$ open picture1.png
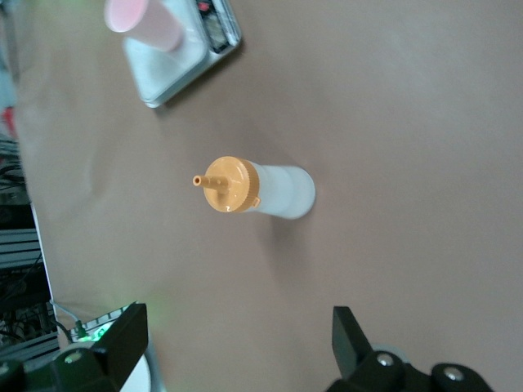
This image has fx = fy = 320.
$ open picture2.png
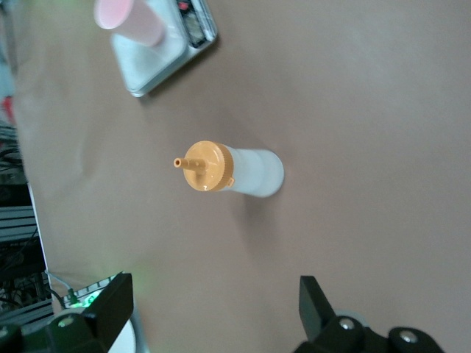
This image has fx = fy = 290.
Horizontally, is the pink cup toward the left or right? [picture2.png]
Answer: left
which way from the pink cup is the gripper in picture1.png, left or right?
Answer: right
